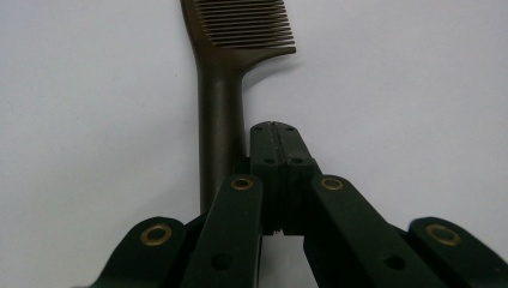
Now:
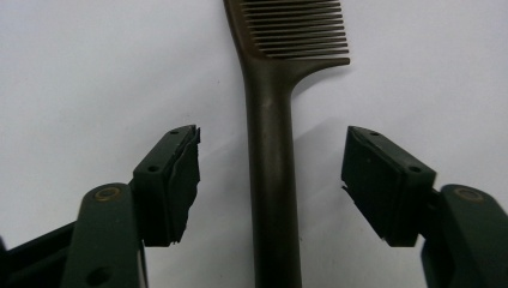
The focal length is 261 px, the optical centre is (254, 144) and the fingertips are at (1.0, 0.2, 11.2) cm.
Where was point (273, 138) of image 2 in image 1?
[223, 114]
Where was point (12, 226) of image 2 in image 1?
out of view
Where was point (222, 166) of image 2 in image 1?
[174, 154]
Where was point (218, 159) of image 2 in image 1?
[171, 147]
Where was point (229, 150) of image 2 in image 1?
[182, 139]
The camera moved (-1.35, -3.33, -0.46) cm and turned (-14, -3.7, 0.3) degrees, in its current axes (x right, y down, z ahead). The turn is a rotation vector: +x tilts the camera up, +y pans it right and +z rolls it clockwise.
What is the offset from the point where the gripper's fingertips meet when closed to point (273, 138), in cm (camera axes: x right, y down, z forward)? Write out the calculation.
Match in image 1: (223, 114)
Lens distortion: small
Corrected for the turn = (223, 114) rotated by (14, 3.7, -0.3) degrees = (238, 47)
Parallax in y = 47 - 138 = -91 px
Pixels from centre = 47 - 144 = -97 px
Depth = (focal length · move down - pixels from centre · move ahead) / parallax = (261 · (-3.33) - (-97) · (-0.46)) / (-91) = (-869.13 - 44.62) / (-91) = -913.75 / (-91) = 10.0 cm
Right of the camera = (x - centre x) · depth / focal length = (273 - 254) · 10.0 / 261 = 0.7 cm
Down from the camera = (y - centre y) · depth / focal length = (138 - 144) · 10.0 / 261 = -0.2 cm
From the fingertips = (right, down, depth) - fingertips = (0.7, -0.2, 10.0) - (1.0, 0.2, 11.2) = (-0.3, -0.4, -1.2) cm
Would closing now pinch that exact spot? yes
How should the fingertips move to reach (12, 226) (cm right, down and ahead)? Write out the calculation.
Match in image 1: out of view, so can't triangulate
Depth by eye ≈ 12.8 cm
Right of the camera ≈ -12.0 cm
Down from the camera ≈ 4.1 cm
From the fingertips = (right, down, depth) - fingertips = (-12.0, 4.1, 12.8) - (1.0, 0.2, 11.2) = (-13.0, 3.9, 1.6) cm
Would closing now pinch that exact spot? no
